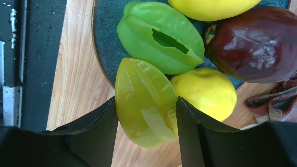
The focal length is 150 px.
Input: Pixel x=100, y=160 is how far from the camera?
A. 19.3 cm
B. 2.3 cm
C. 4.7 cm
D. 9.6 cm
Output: D. 9.6 cm
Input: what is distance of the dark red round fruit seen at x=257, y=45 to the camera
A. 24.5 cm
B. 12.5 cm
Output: B. 12.5 cm
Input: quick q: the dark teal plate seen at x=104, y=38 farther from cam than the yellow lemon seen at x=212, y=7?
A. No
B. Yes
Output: B. Yes
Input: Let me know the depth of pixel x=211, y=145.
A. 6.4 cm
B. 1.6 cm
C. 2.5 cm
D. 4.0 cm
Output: A. 6.4 cm
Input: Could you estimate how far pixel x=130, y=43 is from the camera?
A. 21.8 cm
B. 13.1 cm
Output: B. 13.1 cm
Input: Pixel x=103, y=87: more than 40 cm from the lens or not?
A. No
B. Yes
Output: A. No
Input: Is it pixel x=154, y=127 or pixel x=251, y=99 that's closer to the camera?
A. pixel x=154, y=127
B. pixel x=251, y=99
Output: A. pixel x=154, y=127
